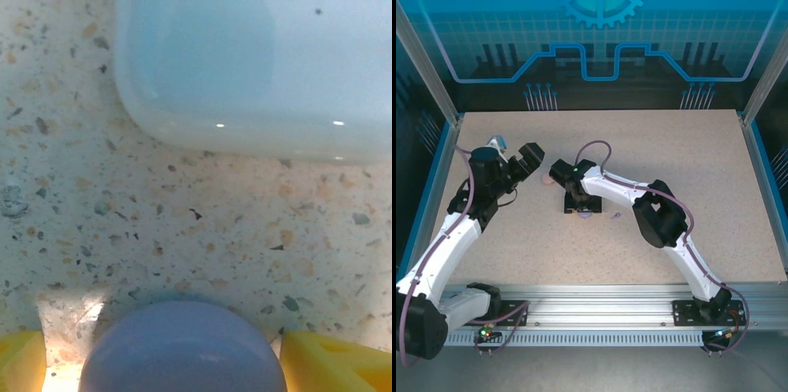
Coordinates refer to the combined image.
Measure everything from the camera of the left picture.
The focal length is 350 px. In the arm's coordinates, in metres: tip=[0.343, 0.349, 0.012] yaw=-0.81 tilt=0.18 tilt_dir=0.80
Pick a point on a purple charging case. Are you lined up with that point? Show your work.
Purple charging case: at (183, 385)
Spot straight below the gripper: (162, 347)
Offset right in the picture ≈ 0.005 m
Offset up in the picture ≈ 0.005 m (measured parallel to the ground, though from here the point appears below the landing spot)
Picture right, in the arm's axes = (cos(yaw), sin(yaw)) = (cos(-0.81), sin(-0.81)) = (0.689, -0.724)
Picture up, in the arm's axes = (-sin(yaw), cos(yaw)) = (0.724, 0.689)
Move = offset right × picture right + offset up × picture up = 0.005 × (0.689, -0.724) + 0.005 × (0.724, 0.689) = (0.007, 0.000) m
Target = tip + move = (0.343, 0.349) + (0.007, 0.000) = (0.350, 0.349) m
Distance to move = √(0.007² + 0.000²) = 0.007 m
Lined up (within 0.02 m)? 0.007 < 0.02, so yes
